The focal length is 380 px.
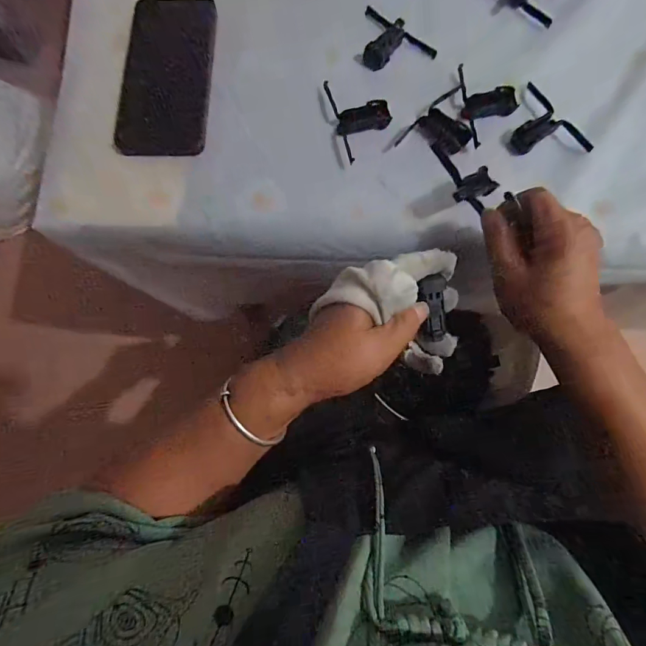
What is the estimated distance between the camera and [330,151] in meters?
0.352

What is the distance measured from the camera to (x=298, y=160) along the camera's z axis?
34.9 centimetres

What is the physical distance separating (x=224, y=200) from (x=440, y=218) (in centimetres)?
18.7

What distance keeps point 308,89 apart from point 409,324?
0.256 meters

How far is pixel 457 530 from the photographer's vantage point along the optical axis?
0.755 ft

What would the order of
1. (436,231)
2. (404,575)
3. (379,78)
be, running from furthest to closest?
(379,78) → (436,231) → (404,575)

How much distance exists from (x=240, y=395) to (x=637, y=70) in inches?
18.43

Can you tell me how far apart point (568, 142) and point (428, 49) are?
15.7 centimetres

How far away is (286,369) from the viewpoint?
0.807ft

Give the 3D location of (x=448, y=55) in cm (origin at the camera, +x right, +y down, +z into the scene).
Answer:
(11.8, -24.9, 37.2)

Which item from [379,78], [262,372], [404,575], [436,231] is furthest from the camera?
[379,78]

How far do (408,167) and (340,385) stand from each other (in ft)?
0.705

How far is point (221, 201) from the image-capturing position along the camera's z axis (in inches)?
13.19

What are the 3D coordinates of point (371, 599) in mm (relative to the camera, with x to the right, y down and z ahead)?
(24, 138, 179)

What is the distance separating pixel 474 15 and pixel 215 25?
9.84 inches

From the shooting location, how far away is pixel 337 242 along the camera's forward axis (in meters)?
0.343

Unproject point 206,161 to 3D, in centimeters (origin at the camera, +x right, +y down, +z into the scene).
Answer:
(-10.4, -14.2, 34.9)

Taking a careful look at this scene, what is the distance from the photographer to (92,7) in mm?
384

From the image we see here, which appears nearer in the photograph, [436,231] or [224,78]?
[436,231]

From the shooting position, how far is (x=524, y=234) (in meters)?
0.264

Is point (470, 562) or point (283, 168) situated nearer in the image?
point (470, 562)

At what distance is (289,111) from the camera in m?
0.364

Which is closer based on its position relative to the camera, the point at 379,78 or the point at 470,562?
the point at 470,562
